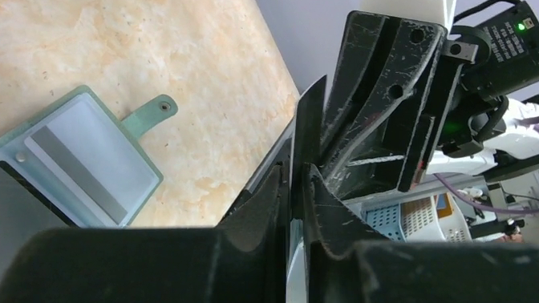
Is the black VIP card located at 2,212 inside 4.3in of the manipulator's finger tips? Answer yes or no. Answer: no
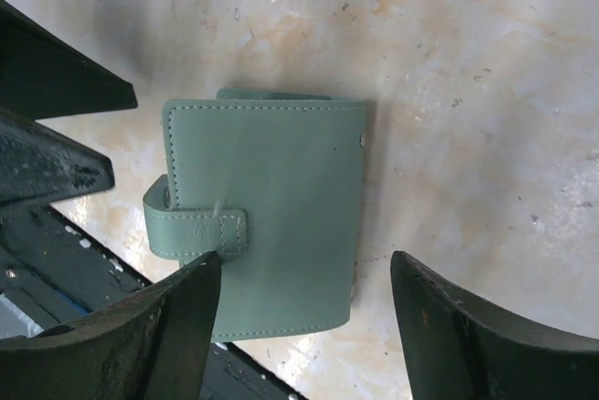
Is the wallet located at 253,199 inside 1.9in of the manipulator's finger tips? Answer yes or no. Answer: yes
